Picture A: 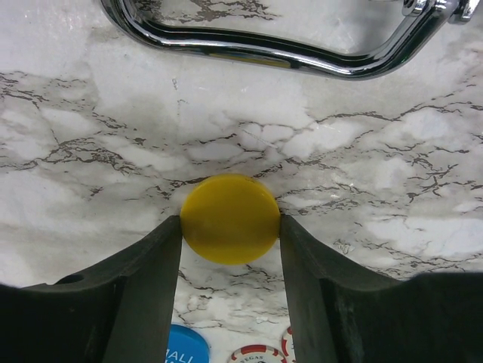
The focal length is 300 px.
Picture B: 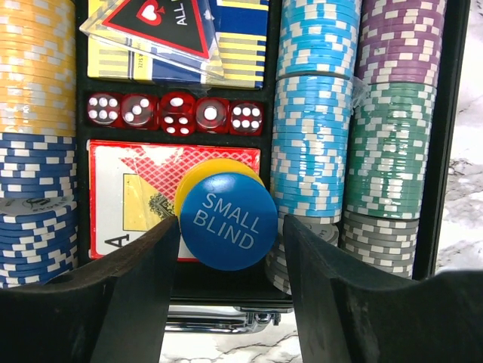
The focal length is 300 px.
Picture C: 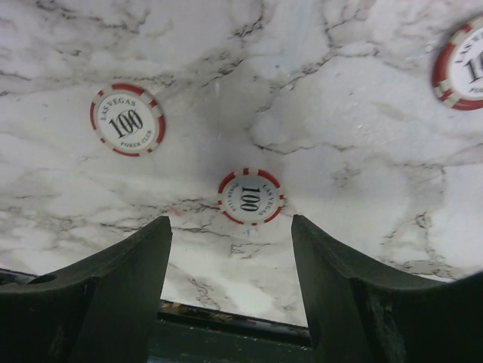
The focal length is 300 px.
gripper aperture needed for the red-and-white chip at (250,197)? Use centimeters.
3.9

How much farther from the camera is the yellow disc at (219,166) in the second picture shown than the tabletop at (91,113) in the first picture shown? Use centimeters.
2.3

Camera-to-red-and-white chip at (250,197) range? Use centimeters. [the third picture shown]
18.2

